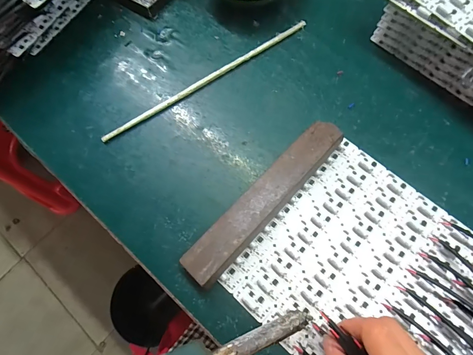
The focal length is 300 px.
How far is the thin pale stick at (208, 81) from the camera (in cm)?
34.9
